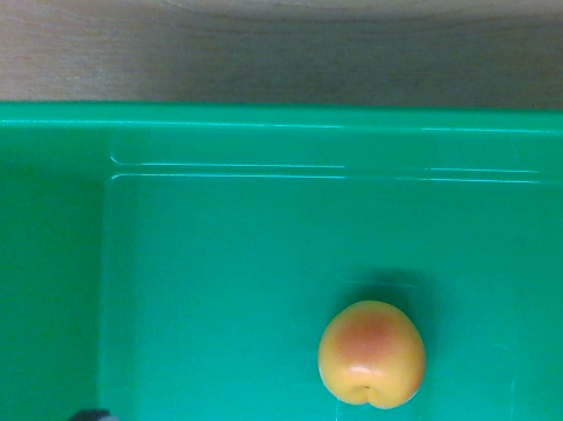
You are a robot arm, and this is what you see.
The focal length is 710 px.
1. Which border of the image, left or right, is nearer to the green tray at (172, 250)?
Left.
2. Suppose the fruit at (370, 356) gets flicked horizontally so it leaves the picture as soon as possible. Does it go right or left?
Right.
